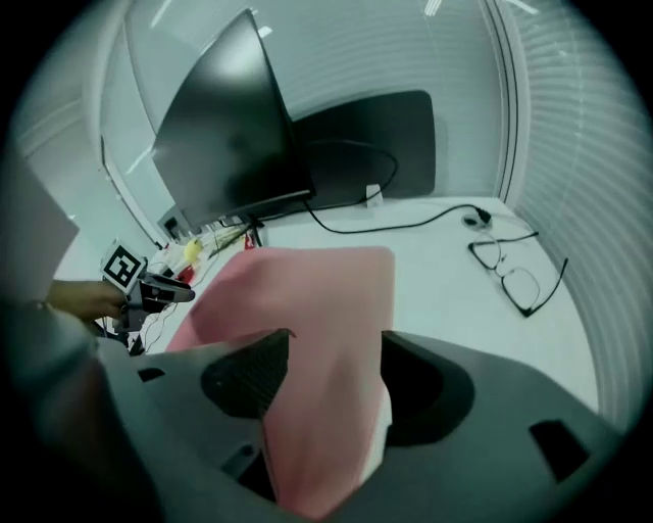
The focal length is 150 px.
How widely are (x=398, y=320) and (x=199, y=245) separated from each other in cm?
84.6

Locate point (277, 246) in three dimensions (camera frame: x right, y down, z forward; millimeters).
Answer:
(-137, -33, 399)

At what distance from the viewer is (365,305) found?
20.0 cm

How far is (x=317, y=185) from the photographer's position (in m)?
0.390

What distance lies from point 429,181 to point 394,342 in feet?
1.206

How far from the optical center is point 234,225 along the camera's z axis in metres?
0.599

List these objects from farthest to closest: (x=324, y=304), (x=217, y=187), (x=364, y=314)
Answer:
(x=217, y=187), (x=324, y=304), (x=364, y=314)

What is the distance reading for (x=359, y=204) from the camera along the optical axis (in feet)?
1.315

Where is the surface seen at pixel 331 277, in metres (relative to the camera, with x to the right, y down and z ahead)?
(0.004, 0.031, 0.255)

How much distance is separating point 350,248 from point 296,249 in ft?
0.403

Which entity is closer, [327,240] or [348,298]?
[348,298]

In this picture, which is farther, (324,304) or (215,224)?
(215,224)

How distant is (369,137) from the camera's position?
0.879 feet

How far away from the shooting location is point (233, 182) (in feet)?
0.918

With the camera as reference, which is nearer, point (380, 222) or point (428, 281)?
point (428, 281)

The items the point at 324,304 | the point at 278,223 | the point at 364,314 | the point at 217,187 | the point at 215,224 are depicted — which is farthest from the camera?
the point at 215,224

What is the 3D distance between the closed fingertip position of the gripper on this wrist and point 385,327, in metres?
0.105

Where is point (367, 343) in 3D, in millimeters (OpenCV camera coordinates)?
(47, 100, 166)

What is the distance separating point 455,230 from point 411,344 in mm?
275

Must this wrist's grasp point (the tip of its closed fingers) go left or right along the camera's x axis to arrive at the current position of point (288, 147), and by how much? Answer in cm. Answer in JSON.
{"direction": "left", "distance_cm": 5.4}

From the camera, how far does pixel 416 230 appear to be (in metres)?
0.271

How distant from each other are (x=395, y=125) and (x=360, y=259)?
11.05 inches

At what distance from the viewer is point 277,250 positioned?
35.2 centimetres

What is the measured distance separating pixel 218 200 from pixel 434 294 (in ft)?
1.622

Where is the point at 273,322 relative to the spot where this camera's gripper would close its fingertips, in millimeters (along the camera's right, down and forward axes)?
(-79, 48, 120)

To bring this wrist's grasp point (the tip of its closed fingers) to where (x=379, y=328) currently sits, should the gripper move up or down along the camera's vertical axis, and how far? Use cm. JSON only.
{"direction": "down", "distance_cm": 3.2}

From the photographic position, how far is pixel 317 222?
1.313 ft
